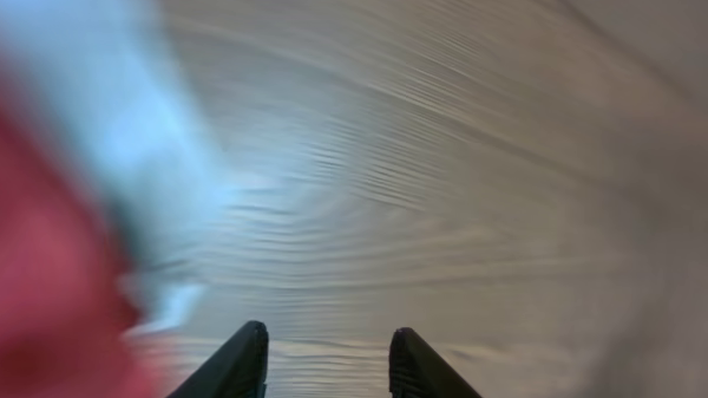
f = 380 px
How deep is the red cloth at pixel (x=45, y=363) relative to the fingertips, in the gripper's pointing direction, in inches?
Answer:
Approximately 3.6in.
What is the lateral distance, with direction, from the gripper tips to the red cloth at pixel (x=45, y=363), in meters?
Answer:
0.171m to the left.
